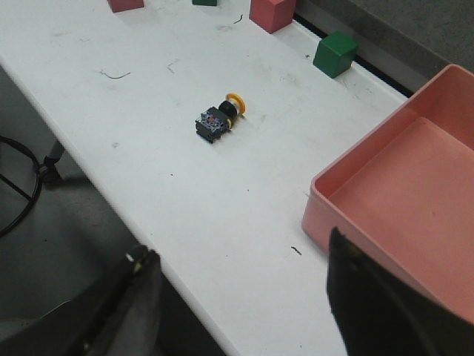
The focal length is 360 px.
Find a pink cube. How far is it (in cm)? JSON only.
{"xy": [272, 15], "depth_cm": 65.0}
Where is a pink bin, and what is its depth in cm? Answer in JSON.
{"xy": [397, 193], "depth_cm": 49.6}
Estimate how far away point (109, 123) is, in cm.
53.5
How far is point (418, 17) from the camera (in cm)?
57.9
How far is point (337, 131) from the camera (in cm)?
56.0
